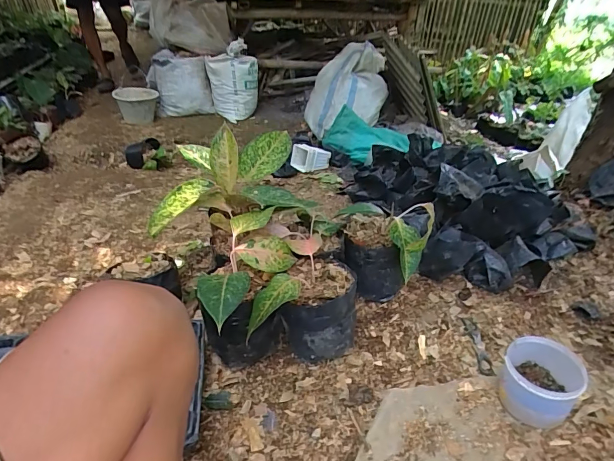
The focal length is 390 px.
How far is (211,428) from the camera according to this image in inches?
28.61

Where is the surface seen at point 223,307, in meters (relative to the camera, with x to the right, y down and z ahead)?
(-0.138, 0.128, 0.651)

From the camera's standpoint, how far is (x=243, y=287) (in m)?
0.701

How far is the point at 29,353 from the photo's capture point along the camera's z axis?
30.0 centimetres

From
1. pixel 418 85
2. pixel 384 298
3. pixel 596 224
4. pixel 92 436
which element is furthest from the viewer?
pixel 418 85

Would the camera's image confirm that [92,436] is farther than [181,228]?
No

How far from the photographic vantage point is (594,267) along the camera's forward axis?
1176 millimetres

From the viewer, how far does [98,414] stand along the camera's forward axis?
0.292m

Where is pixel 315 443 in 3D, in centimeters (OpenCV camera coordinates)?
(1.6, 37.5, 69.0)

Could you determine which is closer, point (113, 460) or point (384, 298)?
point (113, 460)

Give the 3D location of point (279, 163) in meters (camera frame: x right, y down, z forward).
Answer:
(-0.076, -0.183, 1.068)

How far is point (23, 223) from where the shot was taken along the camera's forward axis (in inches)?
52.16

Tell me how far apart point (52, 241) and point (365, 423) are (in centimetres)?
110.4

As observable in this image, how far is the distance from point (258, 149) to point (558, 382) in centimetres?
86.2

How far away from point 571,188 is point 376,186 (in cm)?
74.0

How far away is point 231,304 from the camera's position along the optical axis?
0.655 m

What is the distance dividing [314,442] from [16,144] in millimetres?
2207

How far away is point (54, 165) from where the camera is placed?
82.83 inches

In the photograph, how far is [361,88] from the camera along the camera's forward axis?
7.098 feet

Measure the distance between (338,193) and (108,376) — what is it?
1.366 m

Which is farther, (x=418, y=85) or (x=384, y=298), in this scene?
(x=418, y=85)

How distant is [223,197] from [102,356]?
0.742m

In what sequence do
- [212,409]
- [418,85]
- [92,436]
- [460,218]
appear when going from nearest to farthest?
[92,436] < [212,409] < [460,218] < [418,85]
